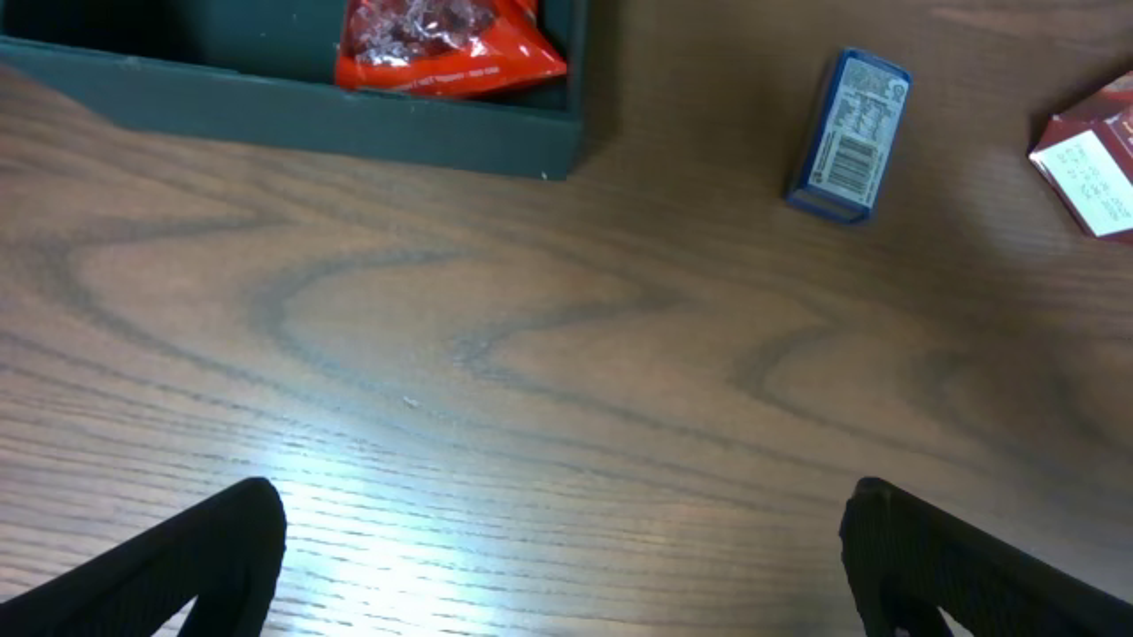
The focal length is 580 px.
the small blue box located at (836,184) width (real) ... 4 centimeters
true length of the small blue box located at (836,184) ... 8 centimeters
